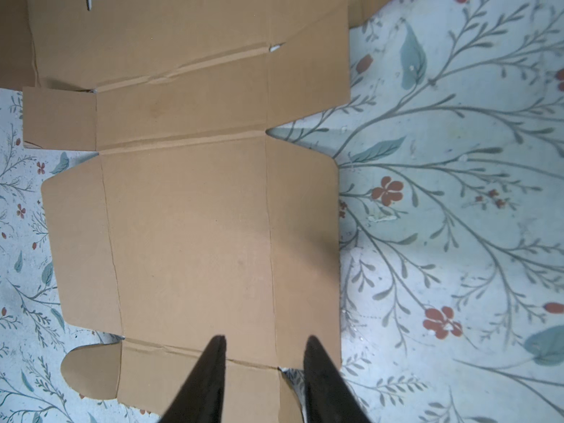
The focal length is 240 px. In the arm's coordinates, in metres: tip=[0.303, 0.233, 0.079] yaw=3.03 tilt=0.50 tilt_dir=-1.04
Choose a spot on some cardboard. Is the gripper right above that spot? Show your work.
Cardboard: pixel (192, 223)
Spot straight below the gripper: (300, 287)
Gap right in the picture ≈ -0.083 m
Gap up in the picture ≈ 0.038 m
Picture right, in the arm's axes = (cos(yaw), sin(yaw)) = (cos(3.03), sin(3.03)) = (-0.994, 0.111)
Picture up, in the arm's axes = (-sin(yaw), cos(yaw)) = (-0.111, -0.994)
Move = gap right × picture right + gap up × picture up = -0.083 × (-0.994, 0.111) + 0.038 × (-0.111, -0.994) = (0.078, -0.047) m
New position = tip + move = (0.303, 0.233) + (0.078, -0.047) = (0.381, 0.186) m
Distance to move = √(0.078² + (-0.047)²) = 0.091 m
Lined up (within 0.02 m)? 0.091 ≥ 0.02, so no
